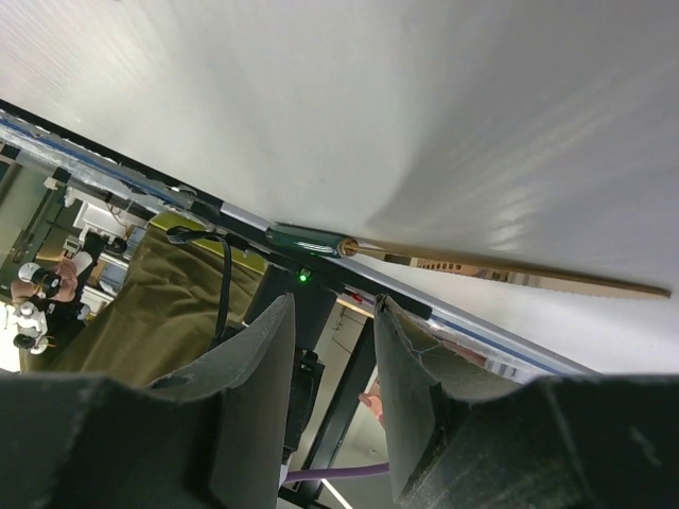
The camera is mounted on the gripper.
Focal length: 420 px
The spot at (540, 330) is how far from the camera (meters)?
Its depth is about 0.194 meters.

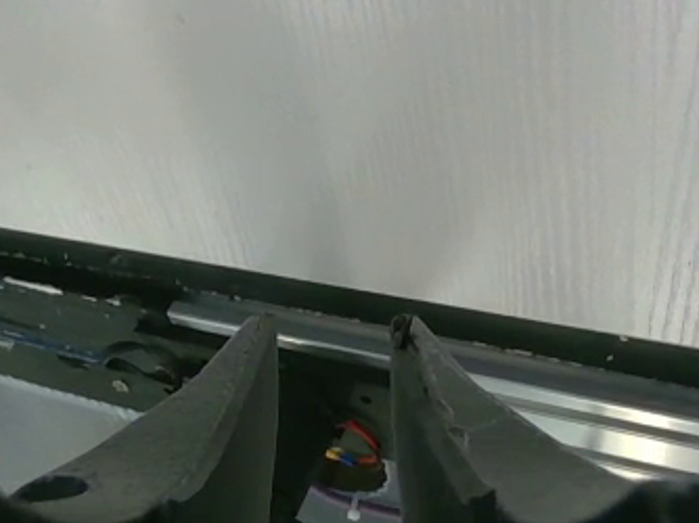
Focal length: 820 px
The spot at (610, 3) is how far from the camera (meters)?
Its depth is about 0.247 meters.

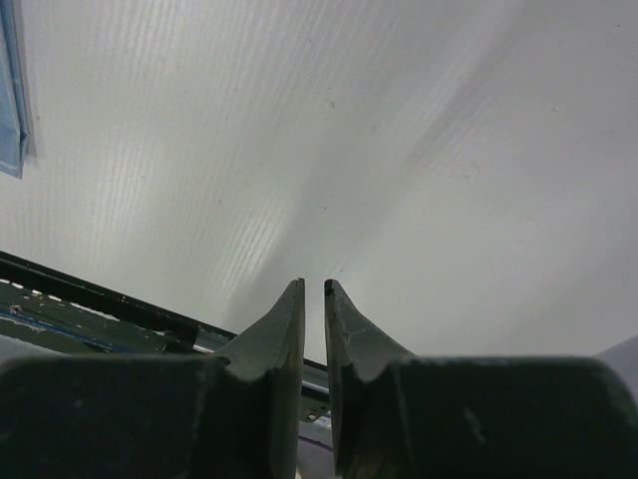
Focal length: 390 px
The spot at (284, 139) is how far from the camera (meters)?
Its depth is about 0.222 meters.

